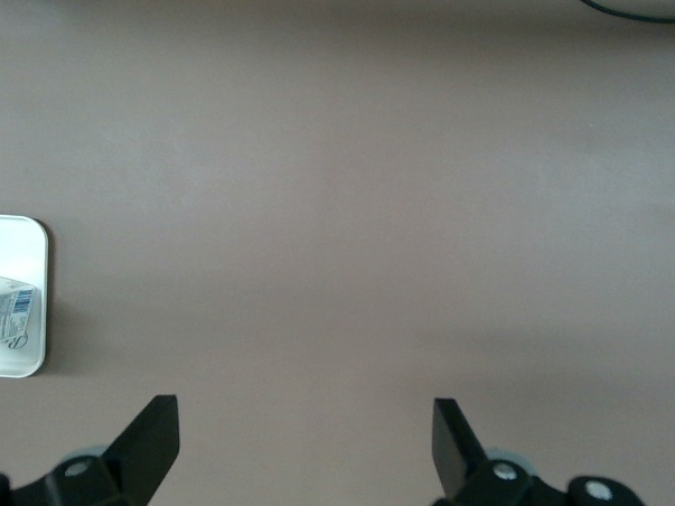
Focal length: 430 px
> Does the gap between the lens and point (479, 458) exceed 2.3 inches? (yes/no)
yes
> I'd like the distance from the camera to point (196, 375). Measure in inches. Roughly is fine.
approximately 23 inches
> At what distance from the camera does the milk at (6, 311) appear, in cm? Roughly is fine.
approximately 54 centimetres
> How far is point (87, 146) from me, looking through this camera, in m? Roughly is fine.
approximately 0.58 metres
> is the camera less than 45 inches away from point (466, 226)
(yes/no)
yes
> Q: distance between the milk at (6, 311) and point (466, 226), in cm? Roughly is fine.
approximately 60 centimetres
